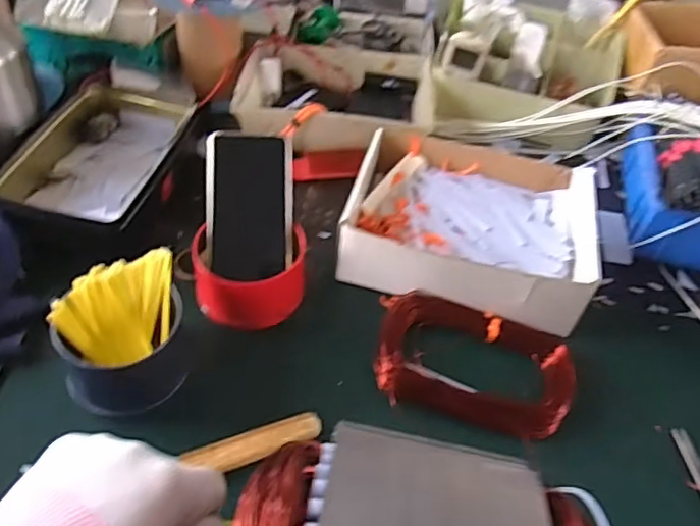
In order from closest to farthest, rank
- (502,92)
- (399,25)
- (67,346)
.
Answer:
1. (67,346)
2. (502,92)
3. (399,25)

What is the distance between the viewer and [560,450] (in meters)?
0.520

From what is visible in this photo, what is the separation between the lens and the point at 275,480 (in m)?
0.283

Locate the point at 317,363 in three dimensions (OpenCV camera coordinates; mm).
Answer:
(-33, 99, 592)

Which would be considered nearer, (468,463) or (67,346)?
(468,463)

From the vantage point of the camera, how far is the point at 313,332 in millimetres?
590

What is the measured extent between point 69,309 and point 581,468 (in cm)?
43.9

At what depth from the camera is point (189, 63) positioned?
78.0 cm

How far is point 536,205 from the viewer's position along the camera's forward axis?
655 mm

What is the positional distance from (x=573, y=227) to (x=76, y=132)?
570mm

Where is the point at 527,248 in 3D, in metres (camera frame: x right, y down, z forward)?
(0.180, -0.015, 0.609)

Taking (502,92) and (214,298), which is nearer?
(214,298)

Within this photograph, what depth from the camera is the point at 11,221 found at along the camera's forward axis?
54.4 cm

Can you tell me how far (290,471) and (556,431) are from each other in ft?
1.050

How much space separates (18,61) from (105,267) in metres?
0.283

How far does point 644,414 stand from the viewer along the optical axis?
0.543 m

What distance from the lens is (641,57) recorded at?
30.05 inches

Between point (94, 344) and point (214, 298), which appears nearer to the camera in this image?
point (94, 344)

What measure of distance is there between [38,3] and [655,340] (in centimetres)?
87.5

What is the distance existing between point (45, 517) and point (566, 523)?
235 mm

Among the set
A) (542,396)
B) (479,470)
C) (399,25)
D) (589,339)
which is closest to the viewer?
(479,470)

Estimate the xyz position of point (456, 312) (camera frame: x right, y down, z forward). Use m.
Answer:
(0.103, 0.047, 0.579)

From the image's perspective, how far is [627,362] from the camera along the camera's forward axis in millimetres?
579
